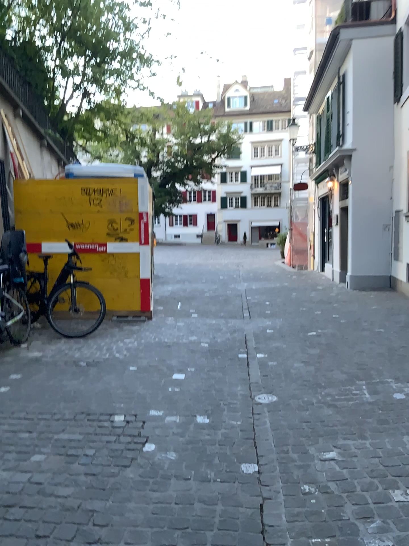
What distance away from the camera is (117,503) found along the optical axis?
7.04 feet

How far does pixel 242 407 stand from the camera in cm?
328

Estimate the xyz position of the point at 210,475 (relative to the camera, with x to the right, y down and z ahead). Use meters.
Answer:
(0.04, 1.10, 2.39)

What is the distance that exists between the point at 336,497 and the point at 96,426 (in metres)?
1.55

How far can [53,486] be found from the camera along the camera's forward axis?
2266 mm

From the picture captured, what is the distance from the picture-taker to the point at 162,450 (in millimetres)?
2652

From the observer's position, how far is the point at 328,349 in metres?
4.59

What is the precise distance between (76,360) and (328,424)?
2.48 metres

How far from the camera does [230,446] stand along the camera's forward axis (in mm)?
2707

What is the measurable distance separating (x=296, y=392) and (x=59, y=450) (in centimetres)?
180

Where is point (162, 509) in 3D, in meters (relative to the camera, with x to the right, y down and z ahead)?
(-0.19, 1.13, 2.10)

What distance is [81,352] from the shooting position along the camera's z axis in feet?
15.3

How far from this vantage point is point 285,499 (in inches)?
86.1

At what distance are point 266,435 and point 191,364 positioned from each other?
1531 mm

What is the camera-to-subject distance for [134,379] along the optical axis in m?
3.85

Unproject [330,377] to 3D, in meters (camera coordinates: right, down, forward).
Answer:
(1.06, 0.93, 3.81)
